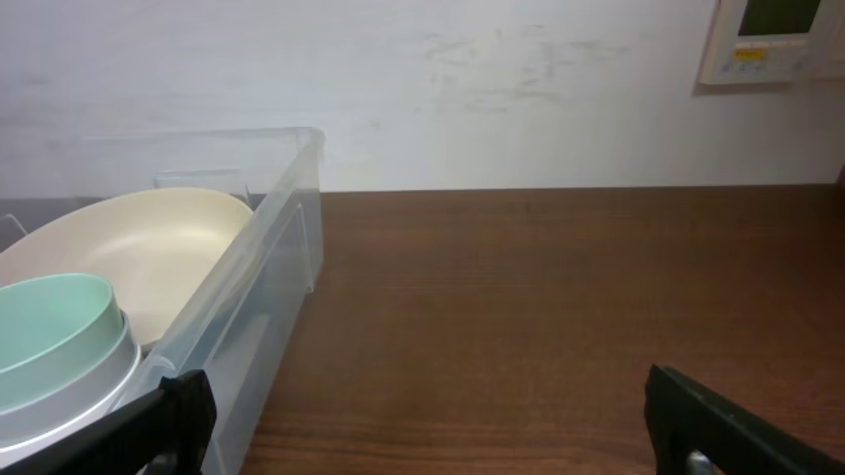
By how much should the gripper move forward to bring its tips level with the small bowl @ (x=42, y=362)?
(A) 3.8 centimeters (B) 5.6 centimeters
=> (B)
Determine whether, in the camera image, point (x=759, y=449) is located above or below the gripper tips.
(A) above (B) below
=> (B)
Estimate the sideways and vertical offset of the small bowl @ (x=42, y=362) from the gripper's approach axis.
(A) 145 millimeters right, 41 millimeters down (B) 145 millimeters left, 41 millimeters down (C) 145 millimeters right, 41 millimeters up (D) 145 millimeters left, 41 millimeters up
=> (B)
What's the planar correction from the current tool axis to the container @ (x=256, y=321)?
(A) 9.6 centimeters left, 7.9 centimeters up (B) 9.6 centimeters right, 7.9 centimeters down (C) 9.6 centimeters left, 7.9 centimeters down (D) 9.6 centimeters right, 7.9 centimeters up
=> (C)
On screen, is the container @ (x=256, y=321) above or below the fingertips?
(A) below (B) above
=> (B)
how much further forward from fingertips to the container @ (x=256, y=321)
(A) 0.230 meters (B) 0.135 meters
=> (B)
